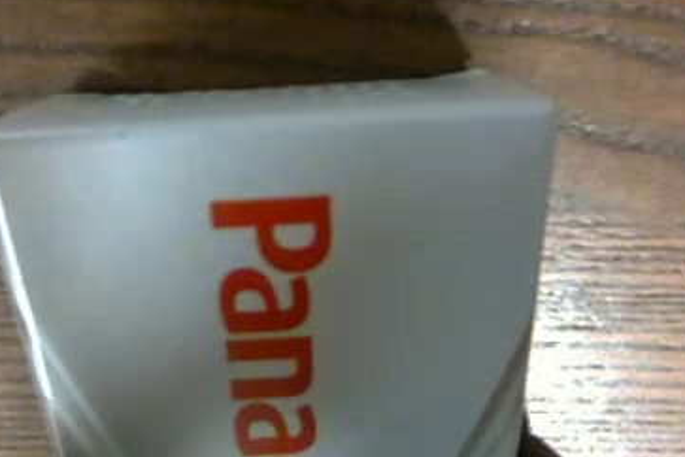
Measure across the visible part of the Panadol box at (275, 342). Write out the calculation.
Real size ≈ 5.3 cm
Edges: (31, 357), (529, 328)
Apparent size = √((529 − 31)² + (357 − 328)²) = 499 px
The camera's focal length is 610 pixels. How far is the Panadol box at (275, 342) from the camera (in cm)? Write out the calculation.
Depth = focal length × real size / apparent size = 610 × 5.3 / 499 = 6.5 cm
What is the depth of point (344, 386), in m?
0.067
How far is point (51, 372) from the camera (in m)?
0.066
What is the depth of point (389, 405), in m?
0.068
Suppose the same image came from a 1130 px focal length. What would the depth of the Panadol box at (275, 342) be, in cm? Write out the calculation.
Depth = focal length × real size / apparent size = 1130 × 5.3 / 499 = 12.0 cm
